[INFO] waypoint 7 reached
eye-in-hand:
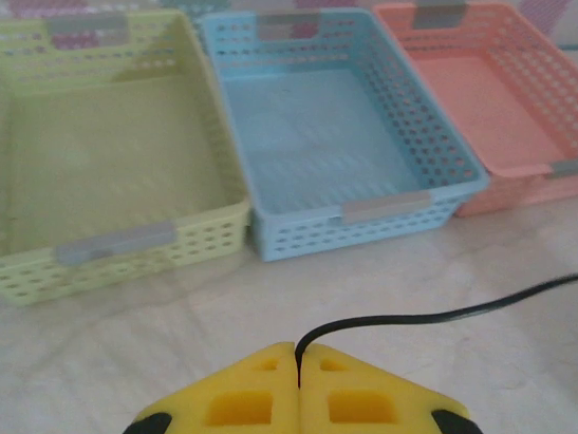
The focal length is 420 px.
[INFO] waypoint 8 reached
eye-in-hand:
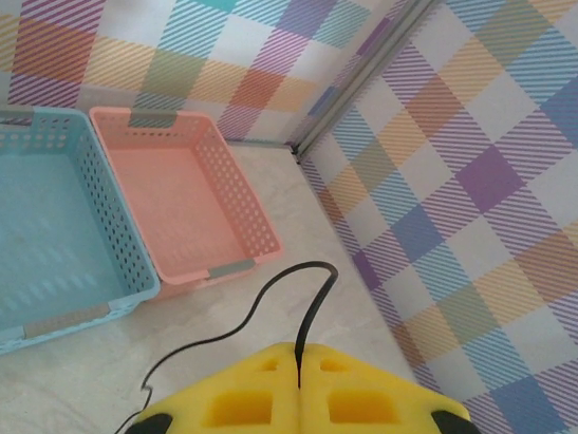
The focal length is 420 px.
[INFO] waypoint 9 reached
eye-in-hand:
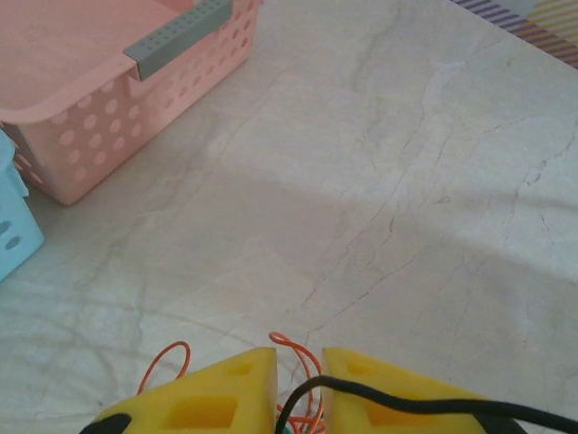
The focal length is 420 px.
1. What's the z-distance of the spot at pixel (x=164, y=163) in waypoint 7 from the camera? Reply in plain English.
About 43.3 cm.
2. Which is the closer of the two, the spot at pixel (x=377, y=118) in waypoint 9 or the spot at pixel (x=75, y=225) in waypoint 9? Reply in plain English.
Going with the spot at pixel (x=75, y=225) in waypoint 9.
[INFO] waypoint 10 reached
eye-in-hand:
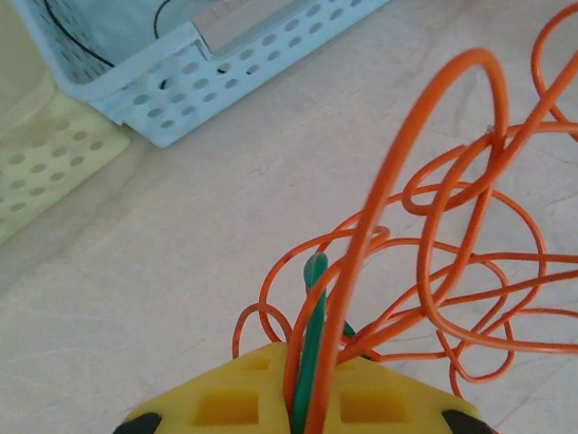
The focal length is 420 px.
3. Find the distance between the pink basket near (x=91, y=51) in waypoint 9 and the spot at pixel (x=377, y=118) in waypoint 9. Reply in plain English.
The distance is about 22.6 cm.
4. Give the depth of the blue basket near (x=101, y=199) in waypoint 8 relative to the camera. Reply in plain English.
Close to 56.2 cm.
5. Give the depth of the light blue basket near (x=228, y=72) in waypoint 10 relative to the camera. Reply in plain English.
Estimated at 22.7 cm.
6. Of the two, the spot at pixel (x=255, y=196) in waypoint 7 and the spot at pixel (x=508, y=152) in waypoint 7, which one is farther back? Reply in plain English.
Looks like the spot at pixel (x=508, y=152) in waypoint 7.
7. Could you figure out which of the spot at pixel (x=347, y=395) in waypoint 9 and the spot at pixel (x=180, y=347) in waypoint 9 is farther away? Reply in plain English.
The spot at pixel (x=180, y=347) in waypoint 9, it's more distant.
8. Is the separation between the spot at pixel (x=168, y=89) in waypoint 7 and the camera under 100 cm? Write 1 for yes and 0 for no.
1
